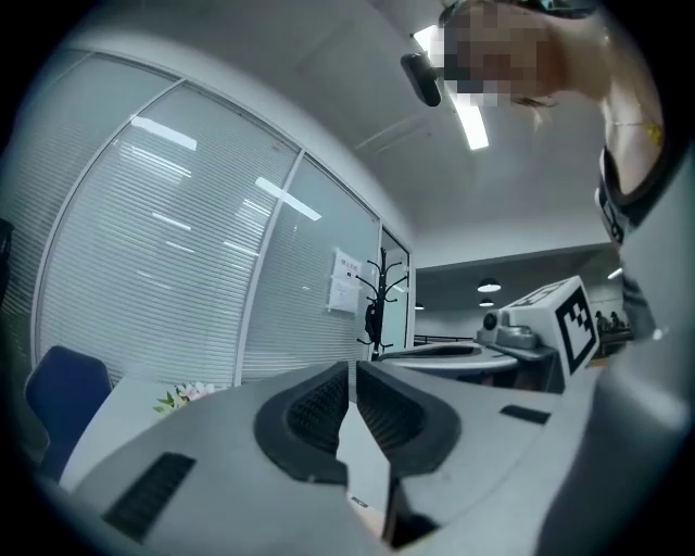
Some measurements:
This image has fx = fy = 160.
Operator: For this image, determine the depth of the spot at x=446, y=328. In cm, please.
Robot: Maybe 498.6 centimetres.
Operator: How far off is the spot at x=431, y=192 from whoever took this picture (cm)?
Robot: Roughly 257.0 centimetres from the viewpoint.
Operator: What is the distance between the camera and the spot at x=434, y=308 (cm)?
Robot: 525.2 centimetres, roughly.
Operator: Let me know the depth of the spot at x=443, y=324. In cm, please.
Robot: Roughly 511.6 centimetres.
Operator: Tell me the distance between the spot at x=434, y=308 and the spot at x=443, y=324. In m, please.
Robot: Somewhere around 0.628 metres.
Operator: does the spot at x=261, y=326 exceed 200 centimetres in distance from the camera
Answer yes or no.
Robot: no
